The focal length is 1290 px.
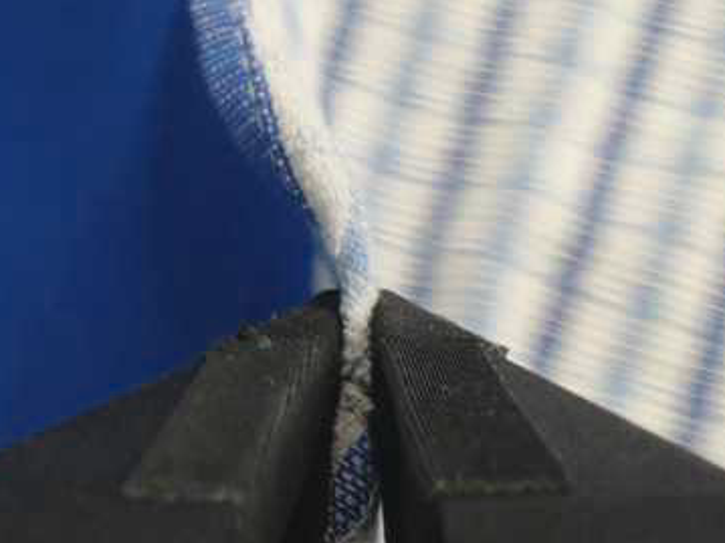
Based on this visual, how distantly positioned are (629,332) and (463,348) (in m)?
0.097

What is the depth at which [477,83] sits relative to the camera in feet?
0.771

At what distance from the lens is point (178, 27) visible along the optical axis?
0.243 meters

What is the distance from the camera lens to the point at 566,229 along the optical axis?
22.6cm

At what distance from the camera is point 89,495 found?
0.305ft

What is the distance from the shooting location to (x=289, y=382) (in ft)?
0.394

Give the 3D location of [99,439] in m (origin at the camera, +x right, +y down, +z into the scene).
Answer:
(-0.021, 0.014, 0.104)

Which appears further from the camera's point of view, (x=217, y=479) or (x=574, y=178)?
(x=574, y=178)

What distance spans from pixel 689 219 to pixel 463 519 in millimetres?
149

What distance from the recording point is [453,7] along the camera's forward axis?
24.1 cm

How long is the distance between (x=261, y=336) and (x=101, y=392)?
9.2cm

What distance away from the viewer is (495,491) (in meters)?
0.093

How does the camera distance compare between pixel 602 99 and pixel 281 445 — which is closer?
pixel 281 445

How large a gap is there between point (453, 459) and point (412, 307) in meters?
0.052

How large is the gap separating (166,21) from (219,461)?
159mm

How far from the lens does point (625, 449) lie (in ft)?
0.329

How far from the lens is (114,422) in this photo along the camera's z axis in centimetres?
10.8

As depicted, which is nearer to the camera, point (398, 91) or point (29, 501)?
point (29, 501)

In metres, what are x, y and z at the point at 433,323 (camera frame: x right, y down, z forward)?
(0.008, 0.006, 0.143)

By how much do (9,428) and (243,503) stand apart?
0.460 ft

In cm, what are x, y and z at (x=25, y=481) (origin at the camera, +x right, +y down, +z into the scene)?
(-2.5, 1.6, 9.5)
